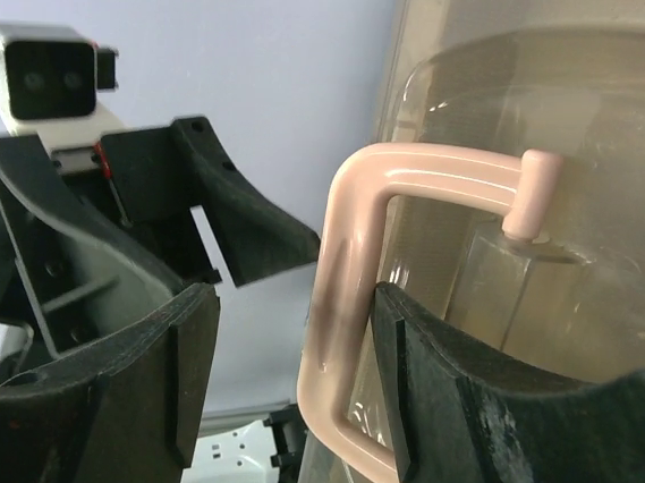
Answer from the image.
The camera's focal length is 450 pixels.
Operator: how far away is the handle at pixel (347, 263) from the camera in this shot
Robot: About 5.8 inches
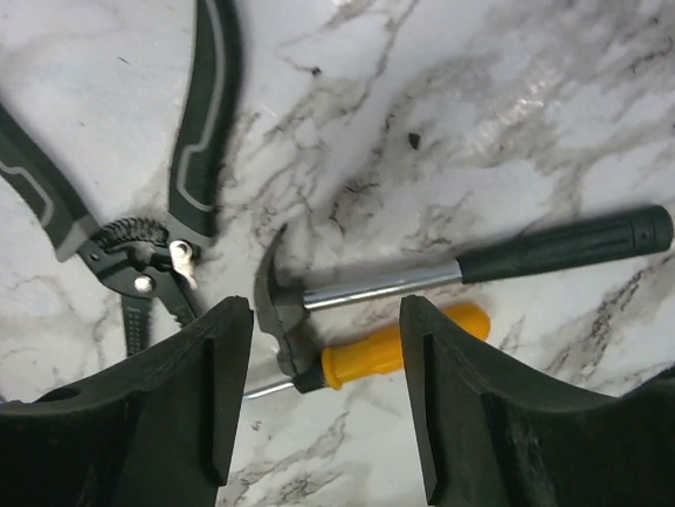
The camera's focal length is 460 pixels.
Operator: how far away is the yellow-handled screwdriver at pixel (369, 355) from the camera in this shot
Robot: About 7.8 inches
